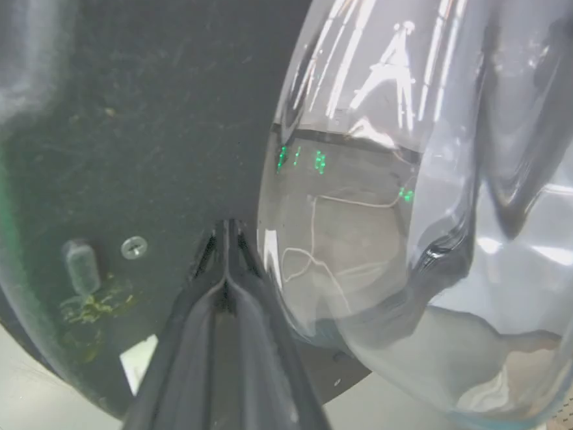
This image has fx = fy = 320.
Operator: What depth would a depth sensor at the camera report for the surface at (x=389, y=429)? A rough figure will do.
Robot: The depth is 20 in.
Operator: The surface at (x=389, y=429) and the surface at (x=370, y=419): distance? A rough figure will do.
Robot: It comes to 1 in.
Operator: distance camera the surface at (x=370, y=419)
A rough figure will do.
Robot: Roughly 21 in.
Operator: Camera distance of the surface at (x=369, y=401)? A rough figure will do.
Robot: Approximately 22 in.
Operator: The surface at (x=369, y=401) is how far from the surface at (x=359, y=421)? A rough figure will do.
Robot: I get 2 in.
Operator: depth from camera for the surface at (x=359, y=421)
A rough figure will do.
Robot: 21 in from the camera.
